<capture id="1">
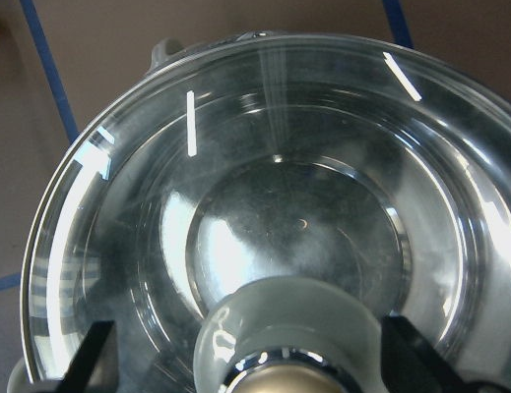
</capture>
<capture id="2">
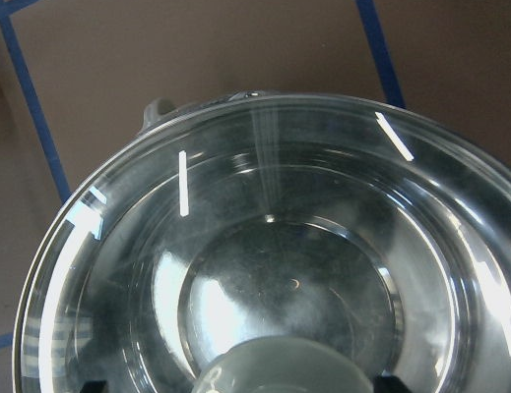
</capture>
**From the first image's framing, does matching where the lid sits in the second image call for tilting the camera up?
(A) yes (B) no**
(A) yes

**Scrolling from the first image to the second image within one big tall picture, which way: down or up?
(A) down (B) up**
(B) up

